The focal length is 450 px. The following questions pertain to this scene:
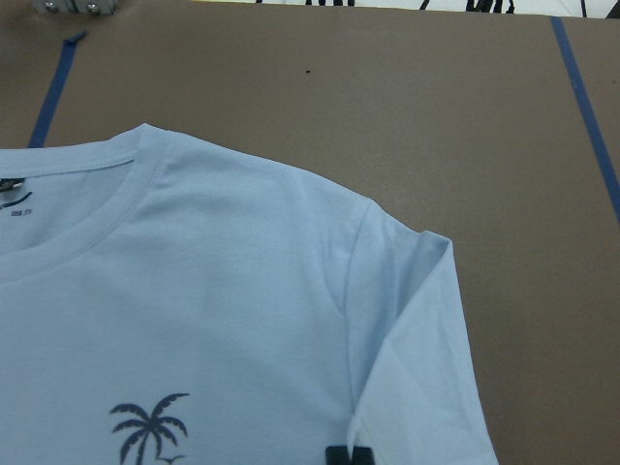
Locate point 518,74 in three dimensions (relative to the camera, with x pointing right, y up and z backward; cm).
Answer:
(16.7, 12.6, -36.0)

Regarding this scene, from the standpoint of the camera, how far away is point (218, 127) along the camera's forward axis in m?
0.322

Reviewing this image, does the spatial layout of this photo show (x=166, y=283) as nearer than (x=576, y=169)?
Yes

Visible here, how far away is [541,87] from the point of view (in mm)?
354

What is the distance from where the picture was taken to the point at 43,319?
25.2cm

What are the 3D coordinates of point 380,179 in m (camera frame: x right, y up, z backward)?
(0.047, 0.035, -0.308)

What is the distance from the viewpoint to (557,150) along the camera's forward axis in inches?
12.84

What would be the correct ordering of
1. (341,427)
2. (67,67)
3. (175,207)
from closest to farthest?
(341,427)
(175,207)
(67,67)

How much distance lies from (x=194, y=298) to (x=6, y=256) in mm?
118

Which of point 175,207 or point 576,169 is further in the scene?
point 576,169

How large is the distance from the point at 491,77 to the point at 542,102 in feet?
0.144

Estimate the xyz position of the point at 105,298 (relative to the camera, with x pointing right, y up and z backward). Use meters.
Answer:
(-0.119, -0.039, -0.259)

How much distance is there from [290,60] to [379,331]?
0.737ft

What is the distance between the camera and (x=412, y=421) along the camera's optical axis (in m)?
0.212

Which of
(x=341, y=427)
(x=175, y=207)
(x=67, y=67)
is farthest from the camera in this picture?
(x=67, y=67)

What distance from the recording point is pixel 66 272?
265 millimetres

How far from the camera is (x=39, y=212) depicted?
283 millimetres

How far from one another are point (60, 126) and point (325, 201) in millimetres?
194

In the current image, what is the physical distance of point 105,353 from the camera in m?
0.245

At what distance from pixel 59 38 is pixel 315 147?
0.225 m

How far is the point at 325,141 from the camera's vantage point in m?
0.320

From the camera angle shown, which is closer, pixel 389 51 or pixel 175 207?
pixel 175 207

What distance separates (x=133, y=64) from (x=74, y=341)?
0.699ft
